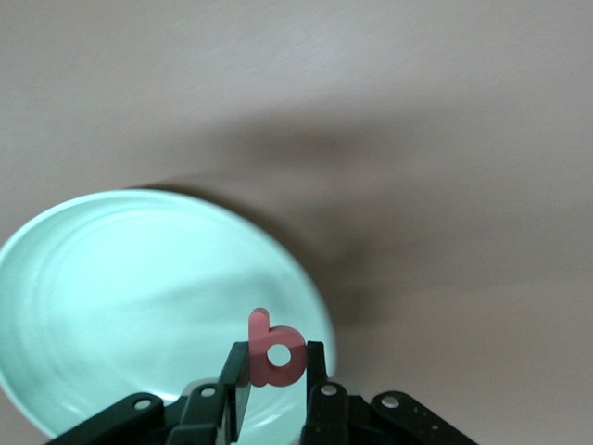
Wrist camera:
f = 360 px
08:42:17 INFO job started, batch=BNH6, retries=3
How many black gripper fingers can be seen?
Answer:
Two
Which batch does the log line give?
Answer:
The log line gives the batch as BNH6.
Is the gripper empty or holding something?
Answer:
Holding something
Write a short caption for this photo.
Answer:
A black gripper holds a pinkish-red letter b over a mint green dish.
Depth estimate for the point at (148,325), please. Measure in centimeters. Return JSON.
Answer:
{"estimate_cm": 22}
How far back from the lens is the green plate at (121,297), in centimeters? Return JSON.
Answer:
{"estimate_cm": 22}
